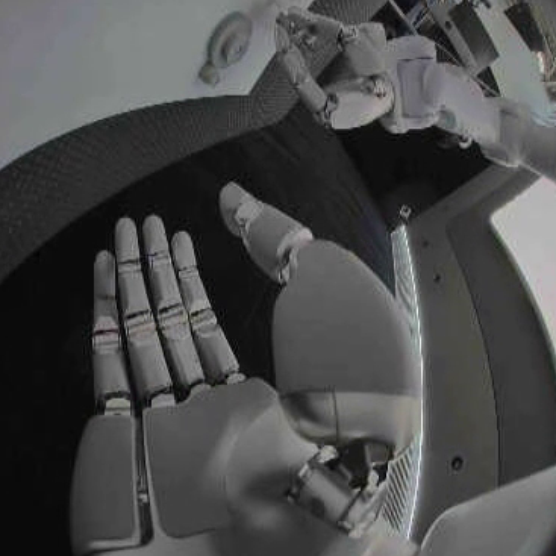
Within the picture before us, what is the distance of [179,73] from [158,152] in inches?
4.64

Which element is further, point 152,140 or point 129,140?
point 152,140

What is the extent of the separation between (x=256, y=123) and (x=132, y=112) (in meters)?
0.43

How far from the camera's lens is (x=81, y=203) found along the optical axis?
0.16 m

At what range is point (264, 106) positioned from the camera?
461 mm

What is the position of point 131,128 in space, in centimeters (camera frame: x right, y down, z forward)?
(-16.2, -13.6, 16.2)

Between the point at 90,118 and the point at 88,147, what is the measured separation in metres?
0.04

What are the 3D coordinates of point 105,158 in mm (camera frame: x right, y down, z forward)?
(-191, -108, 156)

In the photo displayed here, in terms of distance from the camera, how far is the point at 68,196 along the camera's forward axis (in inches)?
5.37

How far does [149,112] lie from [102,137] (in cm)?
6.3

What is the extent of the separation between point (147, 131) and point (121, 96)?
0.261 ft

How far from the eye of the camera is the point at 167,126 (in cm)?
21.8

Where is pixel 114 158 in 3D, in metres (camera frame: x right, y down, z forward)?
(-0.190, -0.113, 0.170)

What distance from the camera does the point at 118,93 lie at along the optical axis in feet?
0.36

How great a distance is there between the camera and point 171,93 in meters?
0.17

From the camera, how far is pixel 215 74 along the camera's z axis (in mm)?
184

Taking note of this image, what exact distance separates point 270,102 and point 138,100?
423 millimetres

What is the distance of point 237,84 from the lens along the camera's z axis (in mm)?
267

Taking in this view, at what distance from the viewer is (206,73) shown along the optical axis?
7.06 inches
